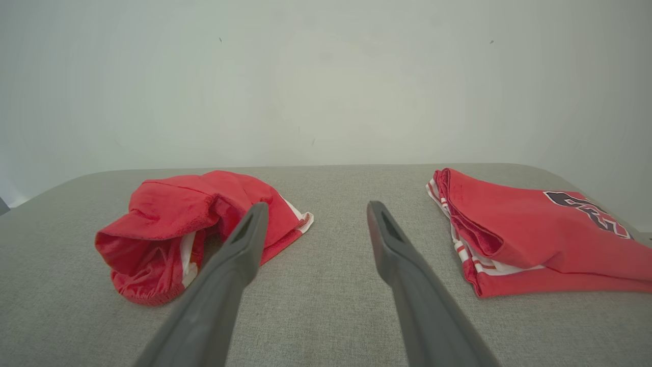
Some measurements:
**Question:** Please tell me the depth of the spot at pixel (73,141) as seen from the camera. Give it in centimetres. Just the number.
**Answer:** 72.8

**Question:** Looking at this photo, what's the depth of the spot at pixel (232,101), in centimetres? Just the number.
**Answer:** 61.8

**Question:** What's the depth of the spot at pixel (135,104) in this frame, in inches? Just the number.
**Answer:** 25.6

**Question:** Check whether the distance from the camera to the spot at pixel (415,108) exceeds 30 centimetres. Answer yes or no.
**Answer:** yes

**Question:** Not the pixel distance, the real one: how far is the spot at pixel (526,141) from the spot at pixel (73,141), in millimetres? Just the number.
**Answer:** 1252

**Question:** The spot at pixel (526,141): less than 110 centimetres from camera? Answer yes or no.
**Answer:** yes

